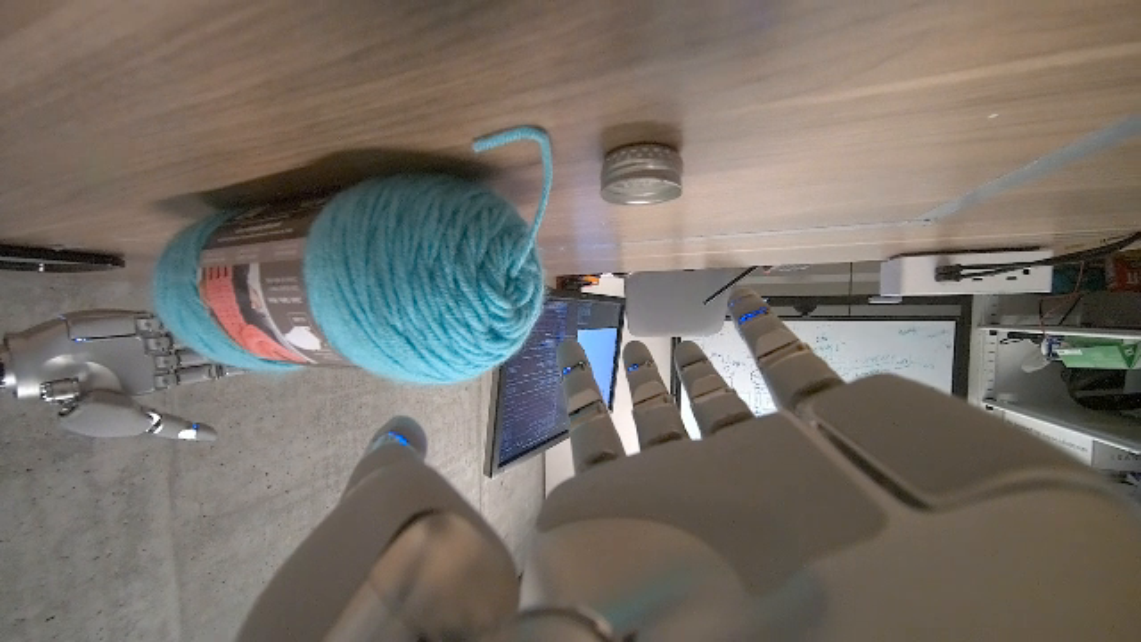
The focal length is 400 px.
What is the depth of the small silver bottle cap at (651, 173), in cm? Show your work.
Real size ≈ 3.5 cm
Opposite edges: (601, 173), (681, 173)
Apparent size = 681 − 601 = 80 px
Distance from the camera = focal length × real size / apparent size = 400 × 3.5 / 80 = 17.5 cm
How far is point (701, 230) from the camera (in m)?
0.351
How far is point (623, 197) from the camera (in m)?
0.190
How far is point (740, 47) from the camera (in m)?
0.109
